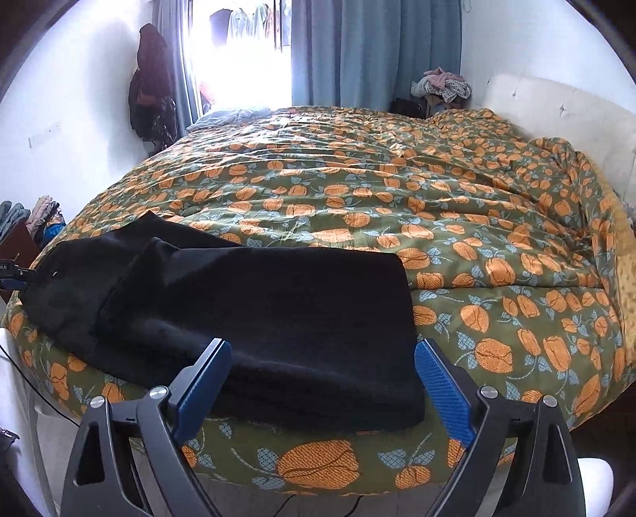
The estimated depth of the spot at pixel column 415, row 384 from the camera is 15.9 centimeters.
From where the picture was taken, the spot at pixel column 240, row 71 is about 204.7 centimeters away.
The distance from the camera to the spot at pixel column 253, row 361 is 15.9 centimeters.
A string stretched from the spot at pixel column 495, row 182 to the spot at pixel column 218, row 95 would measure 330.6 centimeters.
From where the picture was taken, the spot at pixel column 413, row 348 is about 18.3 centimeters away.
From the viewpoint of this photo, the spot at pixel column 424, row 78 is 148.4 centimeters away.
